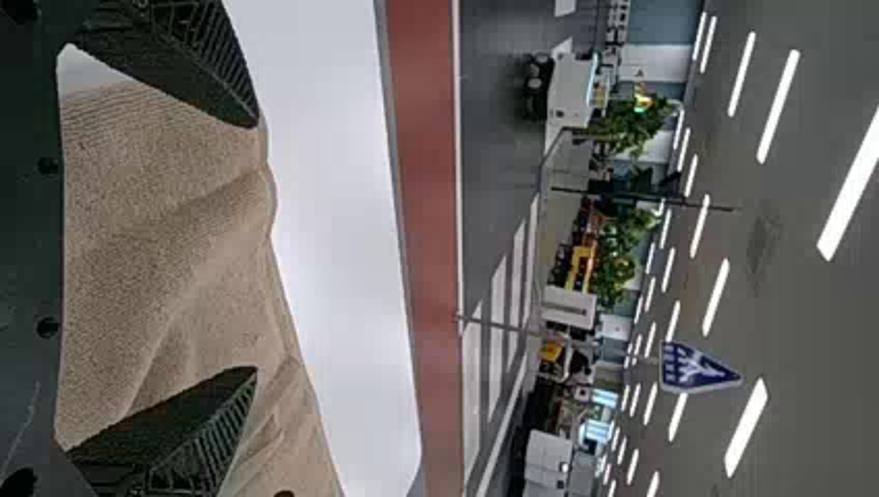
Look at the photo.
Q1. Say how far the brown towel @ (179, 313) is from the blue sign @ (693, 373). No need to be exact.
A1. 3.3 m

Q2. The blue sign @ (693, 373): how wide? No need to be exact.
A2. 0.4 m

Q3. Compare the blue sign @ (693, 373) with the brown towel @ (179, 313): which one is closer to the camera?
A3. the brown towel

